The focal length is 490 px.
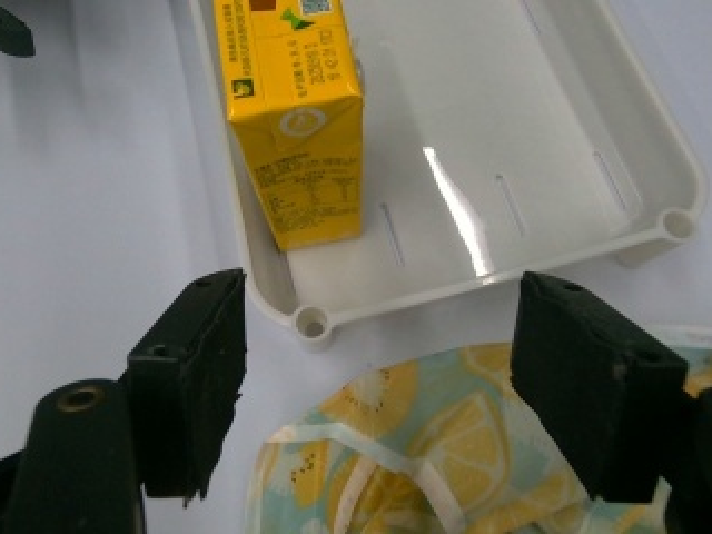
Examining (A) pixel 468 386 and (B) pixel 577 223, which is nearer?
(A) pixel 468 386

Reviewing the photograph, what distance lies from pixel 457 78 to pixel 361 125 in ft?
0.48

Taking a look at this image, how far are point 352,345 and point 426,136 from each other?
0.395 feet

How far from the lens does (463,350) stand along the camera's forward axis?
0.595 ft

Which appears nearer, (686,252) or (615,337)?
(615,337)

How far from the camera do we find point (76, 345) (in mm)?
224

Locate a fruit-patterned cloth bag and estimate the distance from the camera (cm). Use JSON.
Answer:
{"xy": [419, 443], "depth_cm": 15.8}

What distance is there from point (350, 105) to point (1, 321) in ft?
0.67

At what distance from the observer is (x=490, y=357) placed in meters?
0.17

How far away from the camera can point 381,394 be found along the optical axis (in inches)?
7.38

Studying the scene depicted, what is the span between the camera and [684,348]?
0.526ft

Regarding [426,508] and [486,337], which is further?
[486,337]

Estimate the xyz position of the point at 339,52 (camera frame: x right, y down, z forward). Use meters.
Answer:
(-0.005, -0.065, 0.147)

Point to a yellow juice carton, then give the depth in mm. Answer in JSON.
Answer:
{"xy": [297, 123], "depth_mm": 148}

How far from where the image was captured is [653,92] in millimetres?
235

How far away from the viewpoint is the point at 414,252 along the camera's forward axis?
0.24 meters

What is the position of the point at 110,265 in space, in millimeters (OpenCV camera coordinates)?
(-124, -1, 238)

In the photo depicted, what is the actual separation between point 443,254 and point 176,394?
0.622 ft

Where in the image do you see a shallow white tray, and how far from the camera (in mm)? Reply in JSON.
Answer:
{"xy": [550, 134], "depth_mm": 267}

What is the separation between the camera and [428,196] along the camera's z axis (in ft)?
0.83
